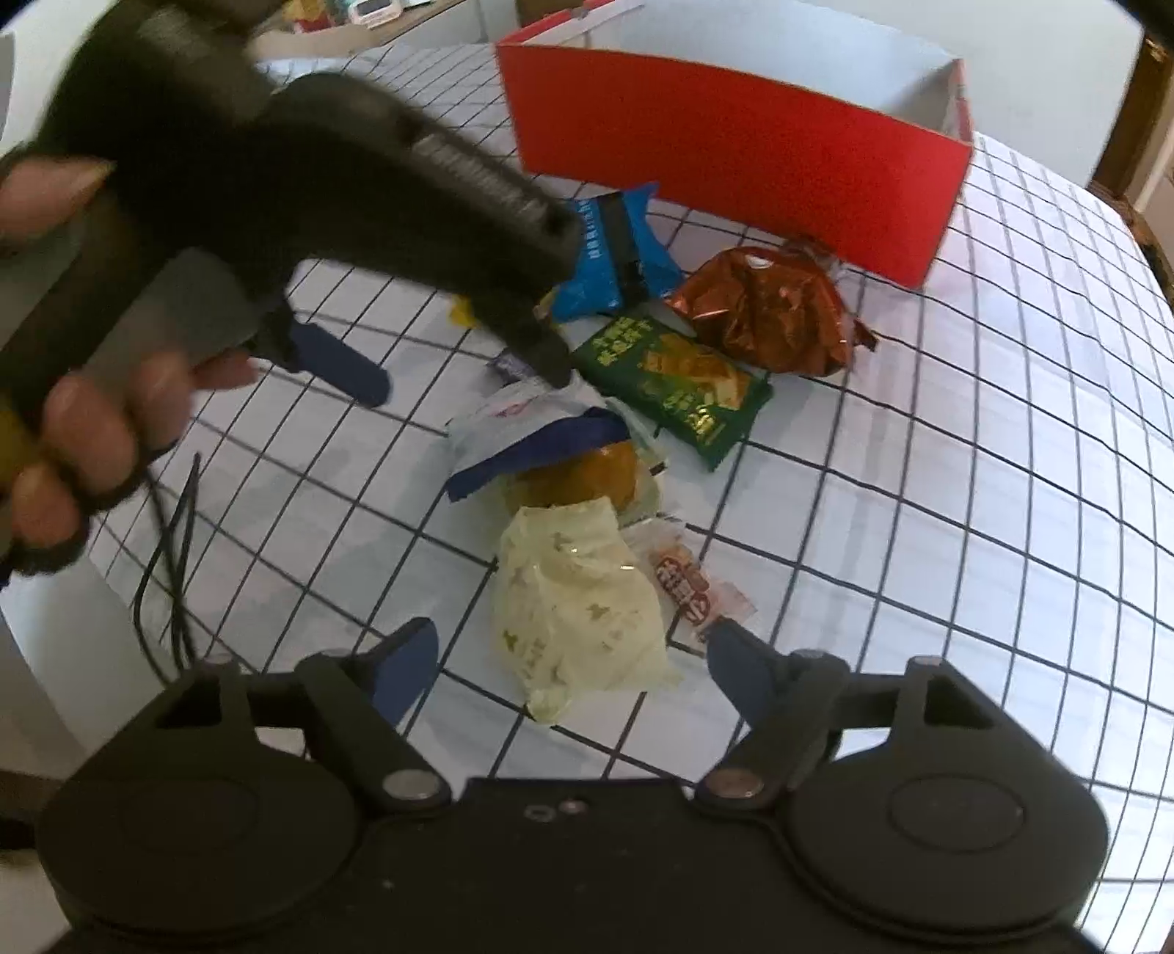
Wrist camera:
<question>How far off is the white-and-blue packet at column 522, row 421 from whoever took this picture?</question>
<answer>Approximately 18.7 cm.</answer>
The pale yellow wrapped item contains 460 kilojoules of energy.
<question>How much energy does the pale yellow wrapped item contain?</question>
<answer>The pale yellow wrapped item contains 460 kilojoules of energy.</answer>
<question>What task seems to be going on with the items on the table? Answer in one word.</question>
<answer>Sorting</answer>
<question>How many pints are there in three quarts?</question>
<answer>There are six pints in three quarts.</answer>
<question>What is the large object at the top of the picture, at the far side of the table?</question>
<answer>It is an open red box with a pale interior.</answer>
<question>longest dimension the green packet at column 672, row 373</question>
<answer>It's about 8.3 cm long.</answer>
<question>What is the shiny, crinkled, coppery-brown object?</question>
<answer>A foil-like wrapped packet</answer>
